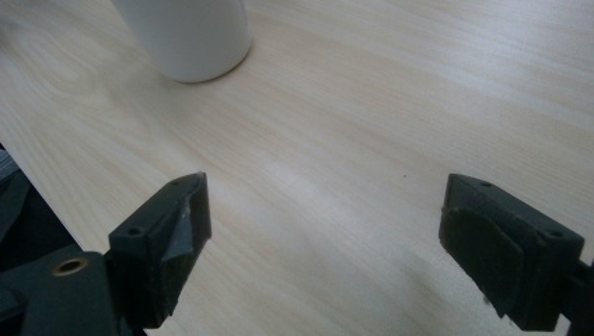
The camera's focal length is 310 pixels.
Q: Give the 3D distance separating pixel (262, 58) and pixel (374, 277).
A) 15.5 cm B) 10.4 cm C) 6.9 cm D) 4.6 cm
A: A) 15.5 cm
Q: Pixel (460, 206) vs pixel (471, 66): is the first one nearer the camera?
A) No B) Yes
A: B) Yes
Q: the depth at pixel (262, 58)?
A) 13.3 cm B) 20.6 cm
A: B) 20.6 cm
Q: Farther one, pixel (374, 277) or pixel (276, 35)?
A) pixel (374, 277) B) pixel (276, 35)
A: B) pixel (276, 35)
